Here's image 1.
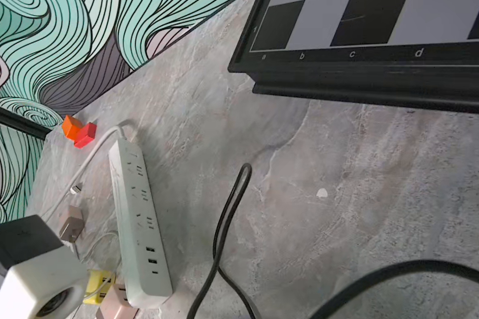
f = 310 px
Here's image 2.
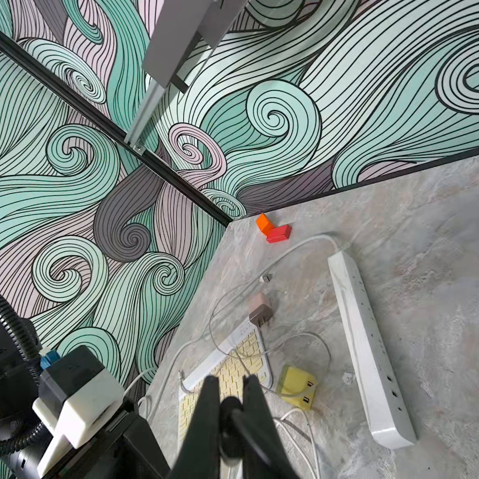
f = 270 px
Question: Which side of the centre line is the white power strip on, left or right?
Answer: Right.

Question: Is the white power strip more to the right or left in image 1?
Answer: Left.

